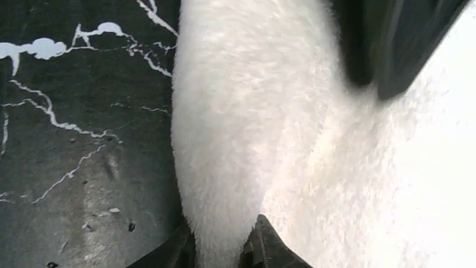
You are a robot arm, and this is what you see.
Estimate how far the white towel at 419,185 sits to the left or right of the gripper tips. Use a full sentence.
The sideways correction needed to align the end effector with the white towel at 419,185 is 3.2 in to the right.

